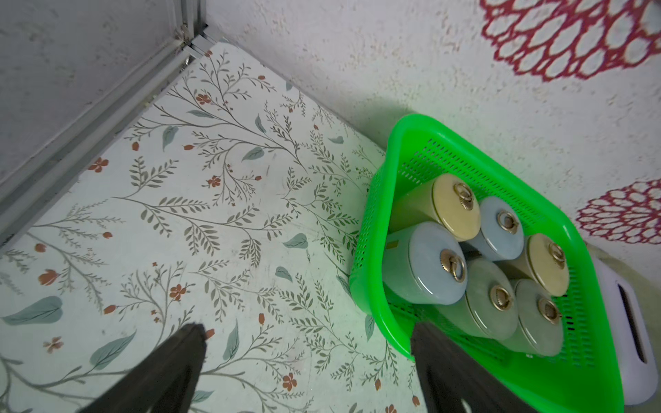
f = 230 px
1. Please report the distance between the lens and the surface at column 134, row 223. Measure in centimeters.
The surface at column 134, row 223 sits 22.2 centimeters from the camera.
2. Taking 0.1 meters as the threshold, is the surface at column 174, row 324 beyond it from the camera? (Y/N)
Y
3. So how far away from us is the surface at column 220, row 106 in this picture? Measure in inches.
The estimated depth of the surface at column 220, row 106 from the camera is 11.7 inches.
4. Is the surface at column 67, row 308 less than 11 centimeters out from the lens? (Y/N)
N
